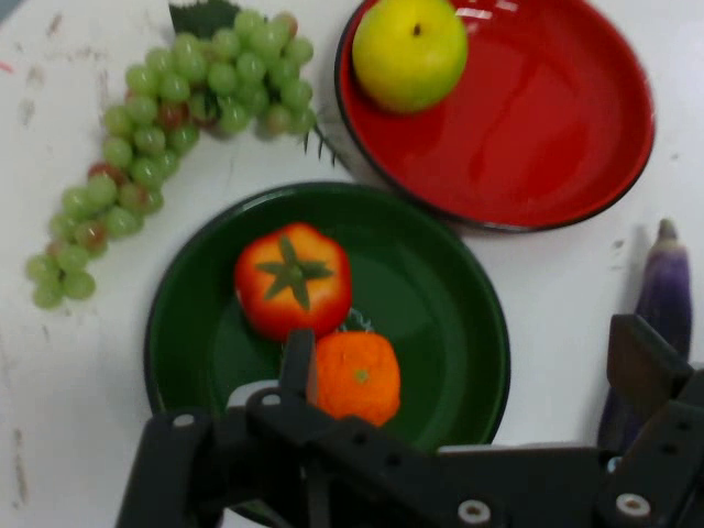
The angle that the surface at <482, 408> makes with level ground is 54 deg.
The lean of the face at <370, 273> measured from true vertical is 83 deg.
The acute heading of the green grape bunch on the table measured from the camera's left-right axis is 45 deg.
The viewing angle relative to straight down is 24 deg.
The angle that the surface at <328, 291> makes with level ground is 24 deg.
